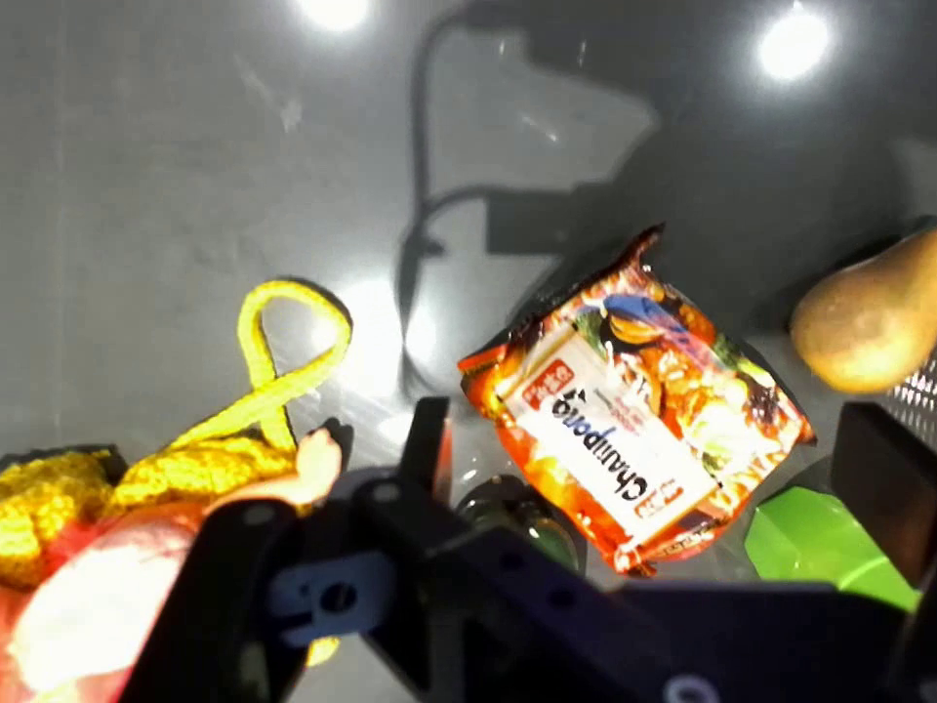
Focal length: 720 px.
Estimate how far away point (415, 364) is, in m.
0.404
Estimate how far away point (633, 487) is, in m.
0.385
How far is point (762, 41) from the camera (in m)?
0.383
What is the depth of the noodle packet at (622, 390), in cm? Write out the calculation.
Actual size ≈ 15.6 cm
Edges: (555, 302), (725, 526)
Apparent size = √((725 − 555)² + (526 − 302)²) = 281 px
Depth = focal length × actual size ÷ apparent size = 720 × 15.6 ÷ 281 = 40.0 cm
